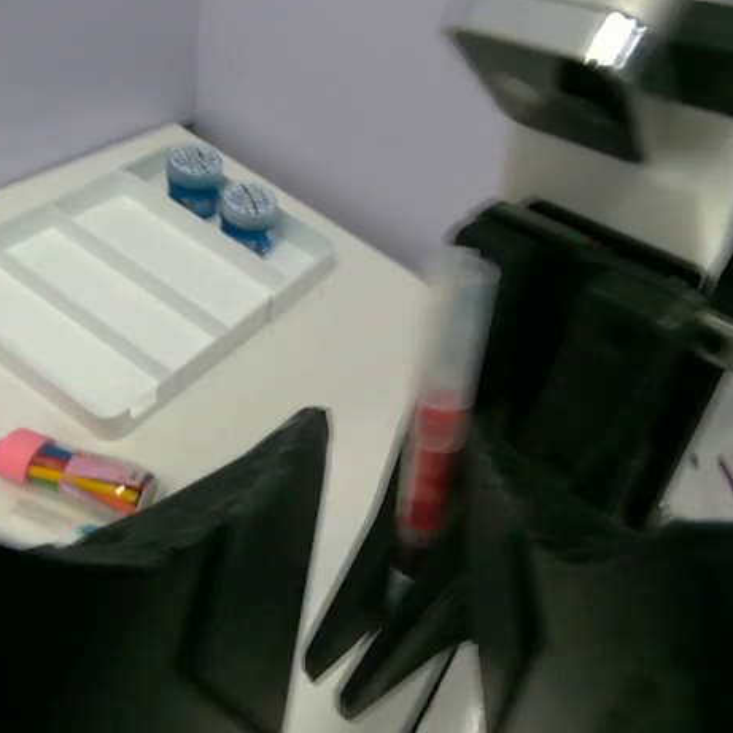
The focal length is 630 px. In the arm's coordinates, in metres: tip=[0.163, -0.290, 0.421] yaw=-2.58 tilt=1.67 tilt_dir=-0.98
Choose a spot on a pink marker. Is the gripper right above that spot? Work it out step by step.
Pink marker: at (65, 466)
Going straight down, the gripper lands at: (389, 426)
Offset right in the picture ≈ -0.177 m
Offset up in the picture ≈ 0.192 m, ignoring height (the point only appears below the landing spot because of the viewpoint)
Picture right, in the arm's axes = (cos(yaw), sin(yaw)) = (cos(-2.58), sin(-2.58)) = (-0.846, -0.533)
Picture up, in the arm's axes = (-sin(yaw), cos(yaw)) = (0.533, -0.846)
Move = offset right × picture right + offset up × picture up = -0.177 × (-0.846, -0.533) + 0.192 × (0.533, -0.846) = (0.252, -0.068) m
New position = tip + move = (0.163, -0.290) + (0.252, -0.068) = (0.415, -0.358) m
Length of the move = √(0.252² + (-0.068)²) = 0.261 m
Lined up (within 0.02 m)? 0.261 ≥ 0.02, so no
